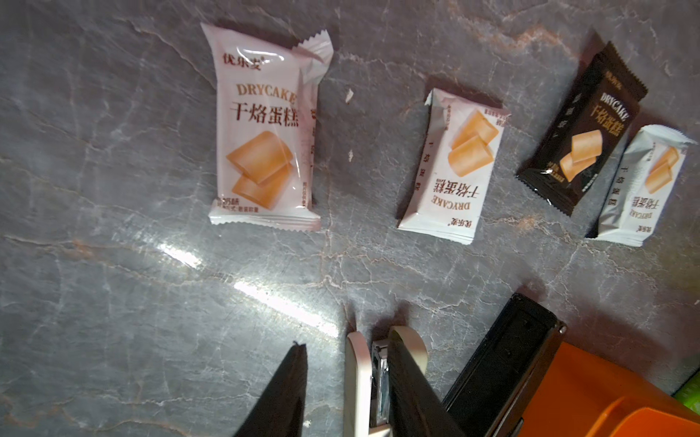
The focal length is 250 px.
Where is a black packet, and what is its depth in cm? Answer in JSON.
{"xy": [601, 105], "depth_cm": 15.0}
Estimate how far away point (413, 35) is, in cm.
13.1
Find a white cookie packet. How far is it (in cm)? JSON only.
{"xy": [618, 225], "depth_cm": 18.5}
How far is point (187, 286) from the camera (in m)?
0.136
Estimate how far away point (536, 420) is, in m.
0.198
